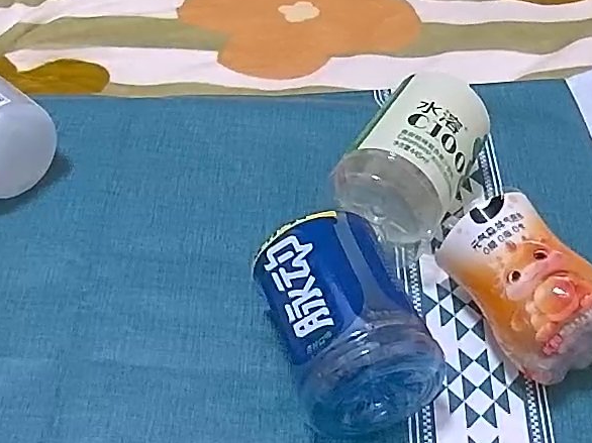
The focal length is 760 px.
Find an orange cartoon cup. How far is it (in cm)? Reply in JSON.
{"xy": [547, 305], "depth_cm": 31.8}
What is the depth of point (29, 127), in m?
0.407
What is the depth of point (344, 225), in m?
0.337
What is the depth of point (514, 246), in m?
0.337
